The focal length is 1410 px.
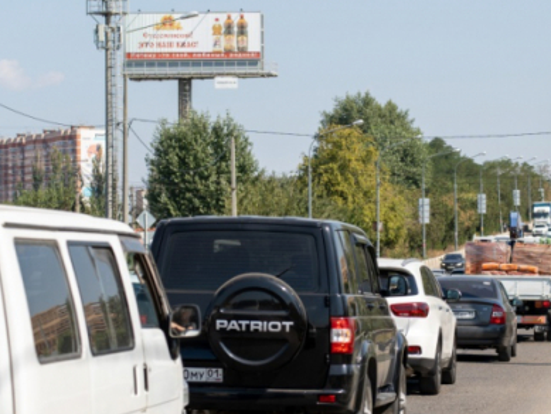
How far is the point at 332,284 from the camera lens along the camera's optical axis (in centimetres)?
1157

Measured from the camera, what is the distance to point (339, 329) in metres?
11.5

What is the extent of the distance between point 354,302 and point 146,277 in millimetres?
4001

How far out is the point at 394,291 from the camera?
18.9m

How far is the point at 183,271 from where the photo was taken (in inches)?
472

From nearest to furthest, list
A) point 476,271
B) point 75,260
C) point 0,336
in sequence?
point 0,336, point 75,260, point 476,271

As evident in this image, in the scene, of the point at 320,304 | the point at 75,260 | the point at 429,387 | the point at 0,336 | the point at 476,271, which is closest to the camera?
the point at 0,336

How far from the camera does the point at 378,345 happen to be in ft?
41.8

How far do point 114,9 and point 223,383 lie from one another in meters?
43.5

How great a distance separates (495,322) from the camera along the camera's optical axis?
24953mm

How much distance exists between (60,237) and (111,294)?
0.63 m

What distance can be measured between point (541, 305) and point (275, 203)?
42665 millimetres

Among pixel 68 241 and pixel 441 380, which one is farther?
pixel 441 380

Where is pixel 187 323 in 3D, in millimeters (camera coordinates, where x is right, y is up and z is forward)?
(-500, -667, 8084)

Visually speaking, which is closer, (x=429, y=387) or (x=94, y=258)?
(x=94, y=258)

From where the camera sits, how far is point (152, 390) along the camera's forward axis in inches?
298

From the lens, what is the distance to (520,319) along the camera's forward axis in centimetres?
3218

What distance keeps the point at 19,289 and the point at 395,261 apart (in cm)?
1388

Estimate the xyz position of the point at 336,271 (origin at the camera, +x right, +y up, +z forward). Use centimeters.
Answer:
(50, -53, 1164)

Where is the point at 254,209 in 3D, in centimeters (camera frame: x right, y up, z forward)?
(-108, -12, 7262)

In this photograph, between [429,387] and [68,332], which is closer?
[68,332]

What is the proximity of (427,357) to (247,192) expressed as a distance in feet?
191

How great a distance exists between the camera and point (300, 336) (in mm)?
11428
